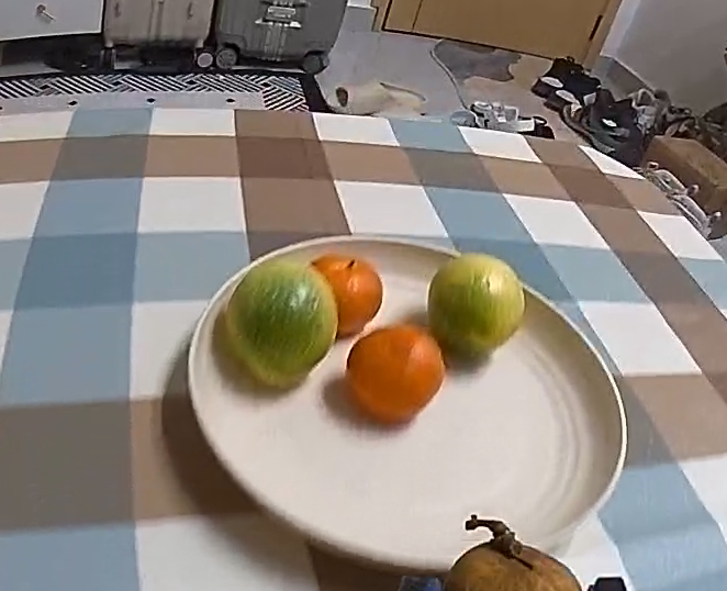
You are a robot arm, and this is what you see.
**distance from camera to pixel (439, 158)?**
616 millimeters.

**How far back from the lens is pixel (246, 120)?**
604 millimeters.

**Could you estimate how far pixel (406, 316) is from the camera?**
408 millimeters.

